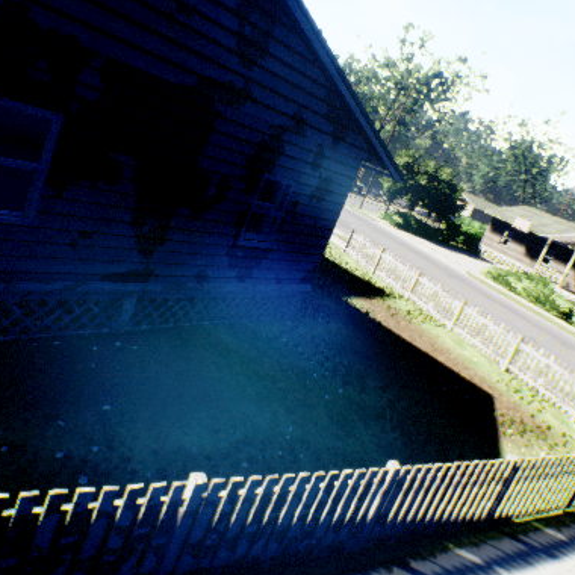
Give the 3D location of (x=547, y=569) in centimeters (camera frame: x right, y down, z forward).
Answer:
(377, 403, 721)

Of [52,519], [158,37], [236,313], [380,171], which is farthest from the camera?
[380,171]

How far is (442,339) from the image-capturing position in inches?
641

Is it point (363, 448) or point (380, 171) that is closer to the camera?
point (363, 448)

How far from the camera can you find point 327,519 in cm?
572

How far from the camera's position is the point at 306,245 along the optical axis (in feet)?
38.4

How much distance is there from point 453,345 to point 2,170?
13956 mm

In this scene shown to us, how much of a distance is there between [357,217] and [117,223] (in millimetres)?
33686

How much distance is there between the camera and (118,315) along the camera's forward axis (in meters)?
8.89

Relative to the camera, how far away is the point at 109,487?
13.7 ft

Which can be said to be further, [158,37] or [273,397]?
[273,397]

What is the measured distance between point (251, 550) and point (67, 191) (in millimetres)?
5223

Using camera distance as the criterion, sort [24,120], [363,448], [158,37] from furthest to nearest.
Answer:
1. [24,120]
2. [363,448]
3. [158,37]

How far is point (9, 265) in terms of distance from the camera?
7.03 metres

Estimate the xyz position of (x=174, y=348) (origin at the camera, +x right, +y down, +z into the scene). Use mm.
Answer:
(-2051, 1072, 9228)

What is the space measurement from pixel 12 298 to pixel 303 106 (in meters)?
6.05

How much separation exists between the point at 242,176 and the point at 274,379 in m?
3.94

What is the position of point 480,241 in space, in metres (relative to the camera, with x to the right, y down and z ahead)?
(21.36, -5.27, 51.97)

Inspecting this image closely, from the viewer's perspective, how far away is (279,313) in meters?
12.5

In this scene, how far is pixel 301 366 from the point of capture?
10.5 meters

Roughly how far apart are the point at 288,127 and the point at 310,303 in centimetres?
630

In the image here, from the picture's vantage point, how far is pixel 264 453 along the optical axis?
293 inches
